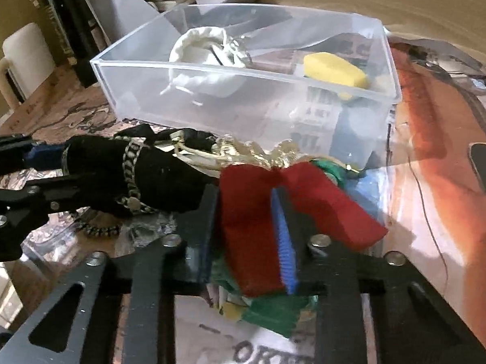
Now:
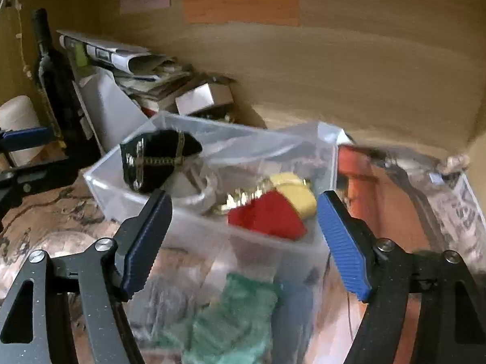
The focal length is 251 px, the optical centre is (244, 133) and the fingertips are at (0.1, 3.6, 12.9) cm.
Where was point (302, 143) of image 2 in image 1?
[337, 35]
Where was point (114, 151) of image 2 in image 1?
[129, 35]
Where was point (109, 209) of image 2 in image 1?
[120, 104]
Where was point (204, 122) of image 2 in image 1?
[229, 7]
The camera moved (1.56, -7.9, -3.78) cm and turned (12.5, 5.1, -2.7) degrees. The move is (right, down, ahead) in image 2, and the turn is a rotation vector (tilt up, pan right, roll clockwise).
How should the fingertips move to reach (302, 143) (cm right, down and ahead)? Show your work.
Same point in image 1: (337, 35)
Lens distortion: too large to triangulate
Depth ≈ 31.0 cm
Right of the camera ≈ 7.3 cm
Down from the camera ≈ 1.3 cm
Offset = (right, down, depth) - fingertips = (7.3, 1.3, 31.0) - (0.1, 3.6, 12.9) = (7.2, -2.3, 18.1) cm
Would the fingertips close on that exact spot? no
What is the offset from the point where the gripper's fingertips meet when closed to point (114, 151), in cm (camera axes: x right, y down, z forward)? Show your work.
Same point in image 1: (129, 35)
Lens distortion: too large to triangulate
Depth ≈ 27.6 cm
Right of the camera ≈ -15.8 cm
Down from the camera ≈ 2.2 cm
Offset = (right, down, depth) - fingertips = (-15.8, 2.2, 27.6) - (0.1, 3.6, 12.9) = (-15.9, -1.4, 14.7) cm
Would the fingertips close on that exact spot? no
